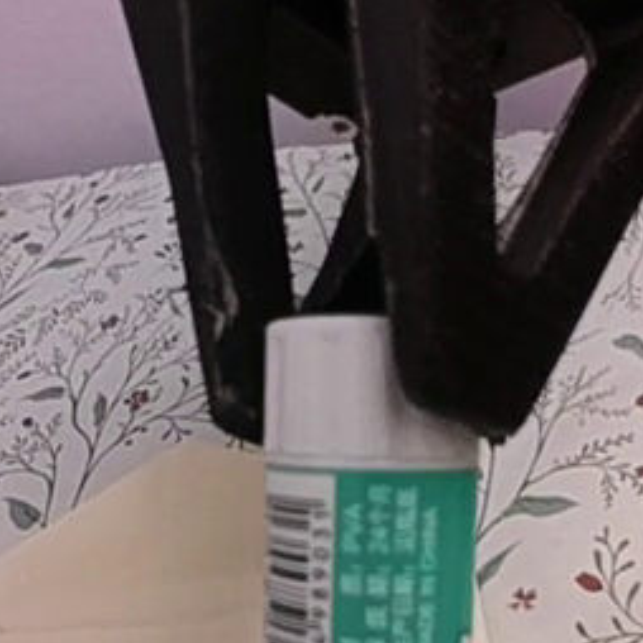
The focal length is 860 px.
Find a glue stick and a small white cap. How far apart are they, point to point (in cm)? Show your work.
Glue stick: at (373, 477), depth ≈ 7.9 cm
Small white cap: at (340, 408), depth ≈ 8.0 cm
Gap in the image plane ≈ 0.7 cm
Depth gap = 8.0 − 7.9 = 0.1 cm
Total distance = √(gap in the image plane² + depth gap²) = √(0.7² + 0.1²) = 0.7 cm
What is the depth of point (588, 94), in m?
0.097
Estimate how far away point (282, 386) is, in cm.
8.4
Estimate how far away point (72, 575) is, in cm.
36.7
